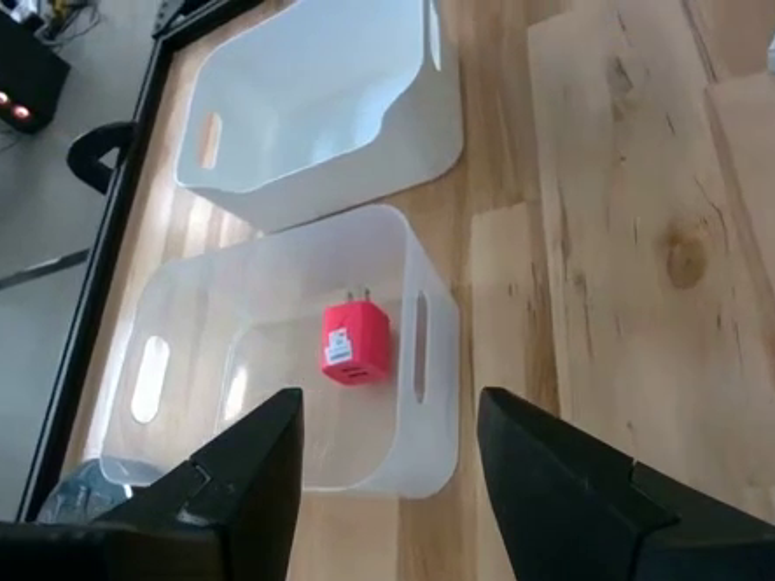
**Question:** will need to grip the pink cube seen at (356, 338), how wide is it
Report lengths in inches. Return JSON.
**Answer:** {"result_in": 1.7}

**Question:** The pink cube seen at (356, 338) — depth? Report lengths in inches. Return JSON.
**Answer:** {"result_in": 12.6}

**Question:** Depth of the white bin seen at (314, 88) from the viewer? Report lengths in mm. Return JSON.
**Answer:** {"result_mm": 473}

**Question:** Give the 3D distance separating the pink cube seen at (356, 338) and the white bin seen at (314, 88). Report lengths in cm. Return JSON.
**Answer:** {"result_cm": 25.6}

